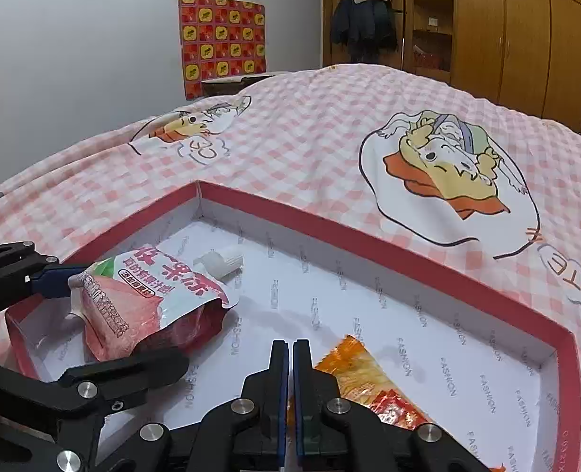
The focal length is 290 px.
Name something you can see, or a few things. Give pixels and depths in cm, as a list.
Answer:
- orange snack packet (368, 382): 10.6 cm

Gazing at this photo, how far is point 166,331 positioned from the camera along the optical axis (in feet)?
0.353

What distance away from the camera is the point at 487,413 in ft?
0.324

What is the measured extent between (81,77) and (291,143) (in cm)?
148.6

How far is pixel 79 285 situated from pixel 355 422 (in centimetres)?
13.5

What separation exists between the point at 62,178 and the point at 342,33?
295.3 cm

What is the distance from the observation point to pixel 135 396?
0.263 feet

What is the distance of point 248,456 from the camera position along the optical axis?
0.058 metres

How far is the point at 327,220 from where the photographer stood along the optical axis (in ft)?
0.606

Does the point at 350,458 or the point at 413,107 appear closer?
the point at 350,458

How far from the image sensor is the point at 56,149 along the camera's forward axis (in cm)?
112.1

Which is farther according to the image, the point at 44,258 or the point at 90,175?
the point at 90,175

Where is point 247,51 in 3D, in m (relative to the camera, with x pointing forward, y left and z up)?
(2.011, 0.340, 1.515)

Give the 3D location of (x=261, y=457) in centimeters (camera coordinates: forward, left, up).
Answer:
(5.8, 0.8, -5.5)

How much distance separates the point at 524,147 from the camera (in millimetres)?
367

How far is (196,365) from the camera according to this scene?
0.127 meters

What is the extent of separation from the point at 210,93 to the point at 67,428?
7.074ft

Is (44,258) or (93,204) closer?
(44,258)
